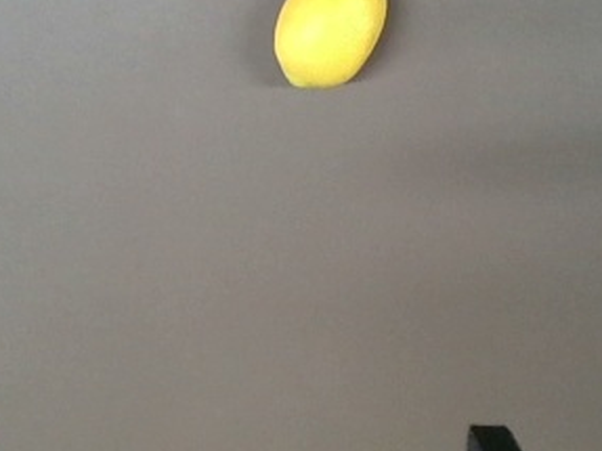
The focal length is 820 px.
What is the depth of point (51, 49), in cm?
56.2
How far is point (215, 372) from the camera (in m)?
0.610
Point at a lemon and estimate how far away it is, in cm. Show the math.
Pixel: (330, 22)
Edge pixels: (277, 18), (384, 18)
Size in the image = 384 - 277 = 107 px
True size ≈ 6.6 cm
Distance from the camera = focal length × true size / size in the image = 820 × 6.6 / 107 = 50.6 cm
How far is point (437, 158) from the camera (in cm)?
56.2
